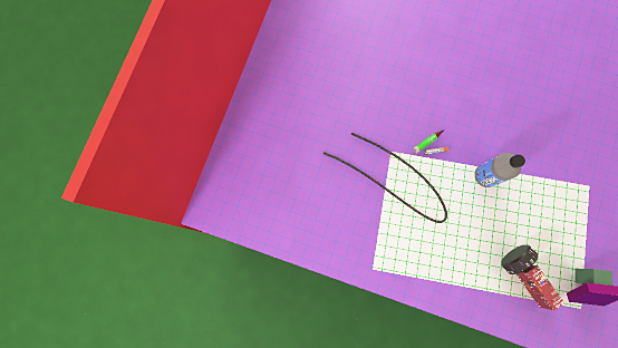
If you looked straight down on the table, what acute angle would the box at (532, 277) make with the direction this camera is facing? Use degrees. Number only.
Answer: 30
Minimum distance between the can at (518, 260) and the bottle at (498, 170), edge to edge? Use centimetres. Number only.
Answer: 17
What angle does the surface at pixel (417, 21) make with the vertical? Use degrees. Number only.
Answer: 90
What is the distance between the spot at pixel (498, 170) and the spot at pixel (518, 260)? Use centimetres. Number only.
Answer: 23
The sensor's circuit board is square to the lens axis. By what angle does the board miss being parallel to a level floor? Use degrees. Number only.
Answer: 13
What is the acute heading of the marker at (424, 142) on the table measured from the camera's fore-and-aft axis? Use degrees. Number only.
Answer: 57
